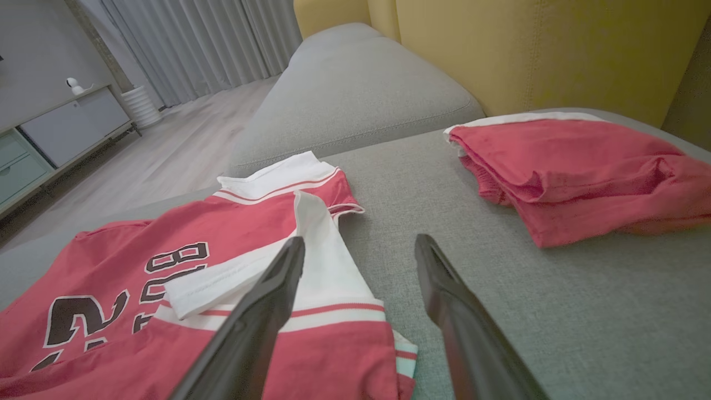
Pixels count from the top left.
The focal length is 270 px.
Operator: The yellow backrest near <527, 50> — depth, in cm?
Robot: ~42.3 centimeters
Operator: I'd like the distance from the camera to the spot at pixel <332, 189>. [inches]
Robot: ~10.7 inches
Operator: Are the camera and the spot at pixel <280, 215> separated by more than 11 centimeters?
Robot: yes
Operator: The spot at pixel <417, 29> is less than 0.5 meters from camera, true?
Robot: no
